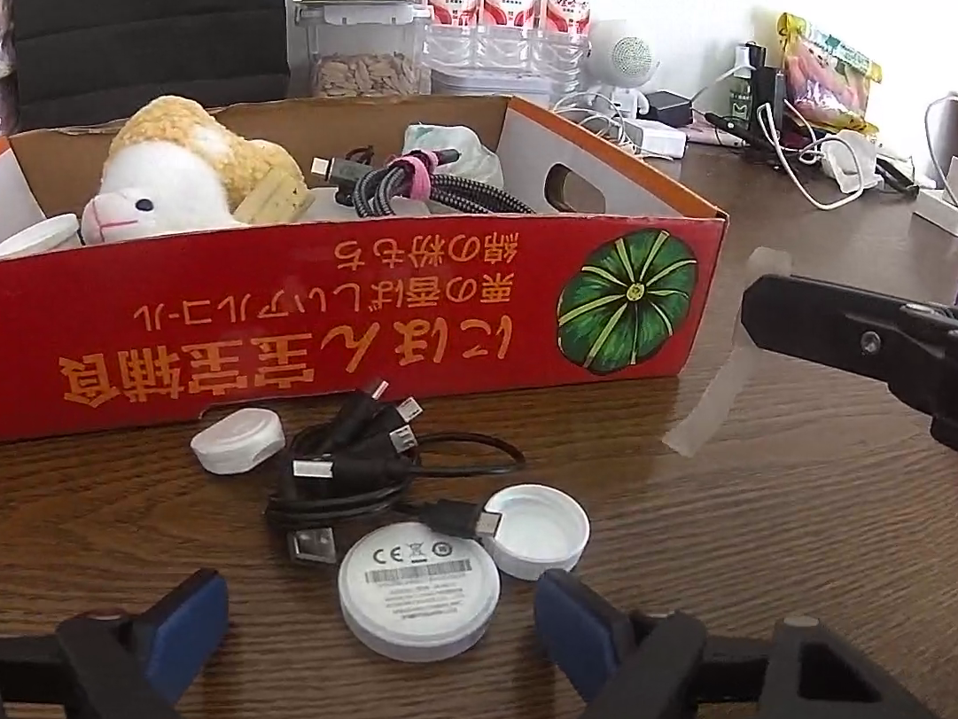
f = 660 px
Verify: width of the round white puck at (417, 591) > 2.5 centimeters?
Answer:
Yes.
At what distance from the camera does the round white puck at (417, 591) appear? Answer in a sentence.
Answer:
It's 15.9 centimeters away.
